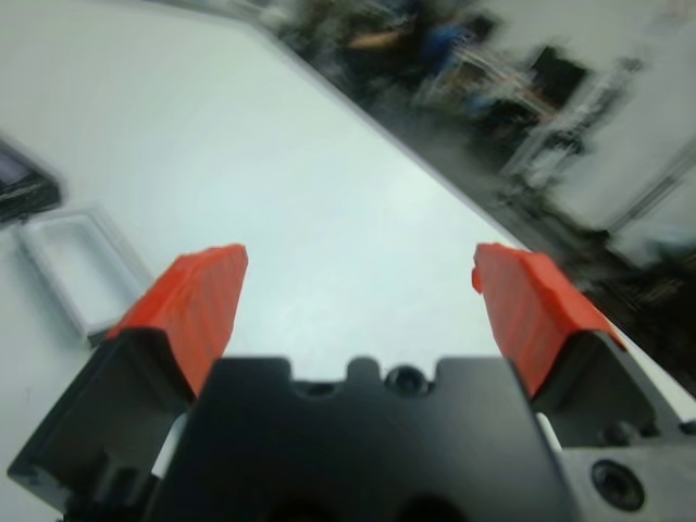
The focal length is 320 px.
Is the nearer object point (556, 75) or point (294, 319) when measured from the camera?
point (294, 319)

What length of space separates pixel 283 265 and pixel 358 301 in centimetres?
7.7

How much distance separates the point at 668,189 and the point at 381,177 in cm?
270.5

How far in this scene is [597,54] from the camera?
2.366m

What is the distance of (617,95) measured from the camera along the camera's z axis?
7.560ft

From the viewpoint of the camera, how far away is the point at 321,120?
1.748 feet

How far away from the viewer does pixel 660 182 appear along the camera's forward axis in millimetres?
2194

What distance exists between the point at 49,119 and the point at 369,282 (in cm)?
32.8

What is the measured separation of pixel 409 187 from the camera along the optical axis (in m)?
0.499

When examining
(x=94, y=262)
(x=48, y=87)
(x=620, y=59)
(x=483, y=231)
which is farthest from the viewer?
(x=620, y=59)

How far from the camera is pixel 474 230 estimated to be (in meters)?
0.499

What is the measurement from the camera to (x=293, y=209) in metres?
0.358

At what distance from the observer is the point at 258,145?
1.357ft

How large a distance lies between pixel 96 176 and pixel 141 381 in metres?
0.287

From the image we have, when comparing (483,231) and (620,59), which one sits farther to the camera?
(620,59)

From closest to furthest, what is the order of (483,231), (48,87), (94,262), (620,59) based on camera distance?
(94,262) → (48,87) → (483,231) → (620,59)

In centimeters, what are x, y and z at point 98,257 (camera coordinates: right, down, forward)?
(-17.4, -1.6, 21.6)

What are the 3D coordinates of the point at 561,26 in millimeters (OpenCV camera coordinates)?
(1588, -1994, 2481)

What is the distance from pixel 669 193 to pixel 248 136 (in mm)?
2868

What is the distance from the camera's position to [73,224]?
220 millimetres

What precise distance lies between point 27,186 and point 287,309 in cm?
20.0

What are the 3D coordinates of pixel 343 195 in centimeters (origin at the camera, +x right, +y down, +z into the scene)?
(-2.0, -11.0, 41.4)

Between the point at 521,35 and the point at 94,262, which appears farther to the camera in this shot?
the point at 521,35
